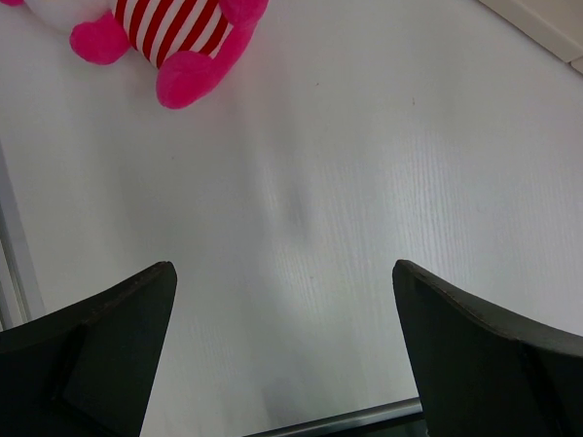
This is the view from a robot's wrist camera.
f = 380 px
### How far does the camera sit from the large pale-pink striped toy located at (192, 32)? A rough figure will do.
Close to 260 mm.

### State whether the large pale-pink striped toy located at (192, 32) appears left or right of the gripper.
left

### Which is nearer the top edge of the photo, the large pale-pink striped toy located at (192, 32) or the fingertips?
The large pale-pink striped toy located at (192, 32) is nearer the top of the photo than the fingertips.

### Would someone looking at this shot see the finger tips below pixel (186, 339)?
No.

